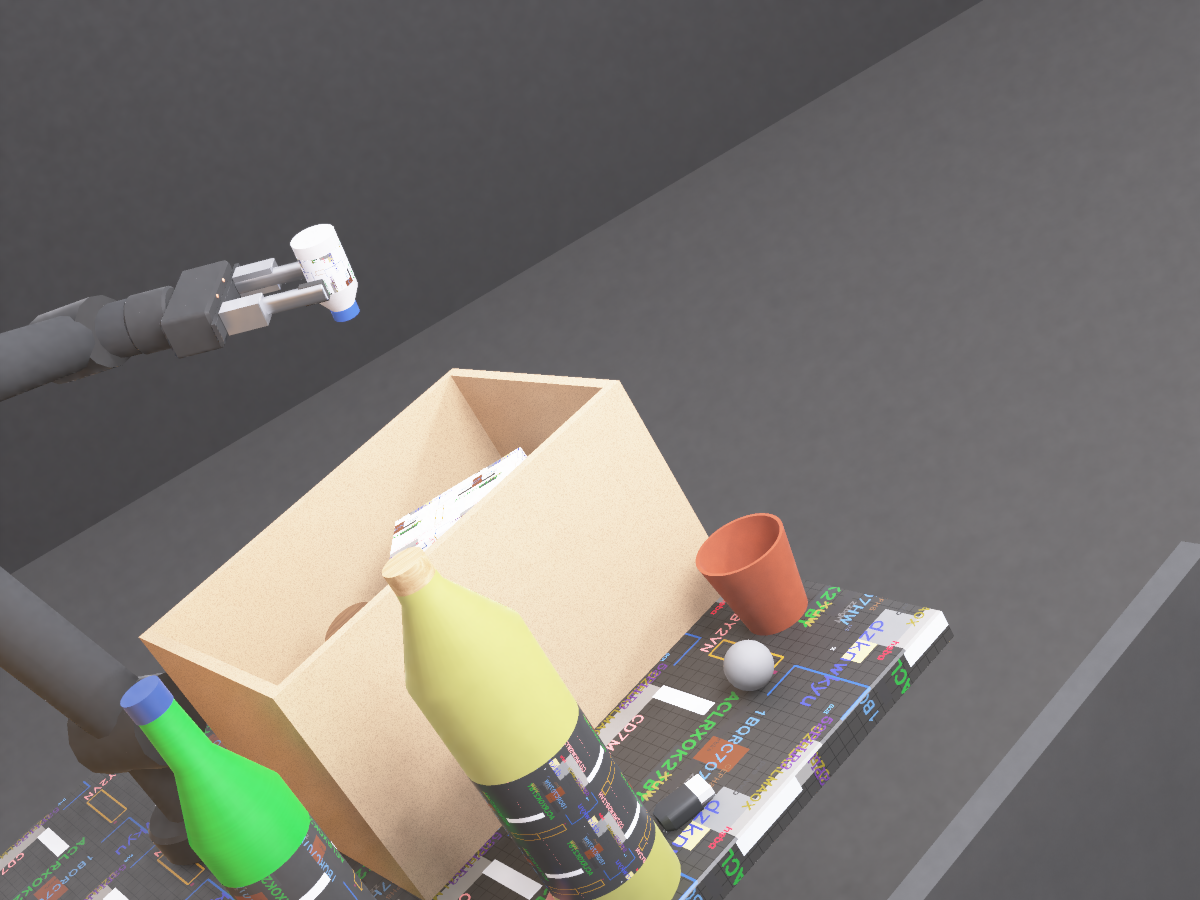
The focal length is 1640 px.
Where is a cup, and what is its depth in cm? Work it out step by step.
Location: (759, 584)
Opposite edges: (731, 521), (769, 634)
Size in the image = sqrt((769 - 731)^2 + (634 - 521)^2) = 119 px
Real size: about 9.9 cm
Depth = focal length * real size / size in the image = 1640 * 9.9 / 119 = 136.4 cm
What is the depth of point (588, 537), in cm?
133.0
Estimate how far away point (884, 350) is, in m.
3.019
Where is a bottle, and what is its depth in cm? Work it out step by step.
Location: (241, 812)
Opposite edges: (189, 843), (277, 774)
Size in the image = sqrt((277 - 189)^2 + (843 - 774)^2) = 112 px
Real size: about 7.4 cm
Depth = focal length * real size / size in the image = 1640 * 7.4 / 112 = 108.4 cm
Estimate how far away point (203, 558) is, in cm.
379.4
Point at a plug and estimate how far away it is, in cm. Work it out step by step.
Location: (683, 803)
Opposite edges: (659, 822), (708, 785)
Size in the image = sqrt((708 - 659)^2 + (822 - 785)^2) = 61 px
Real size: about 4.5 cm
Depth = focal length * real size / size in the image = 1640 * 4.5 / 61 = 121.0 cm
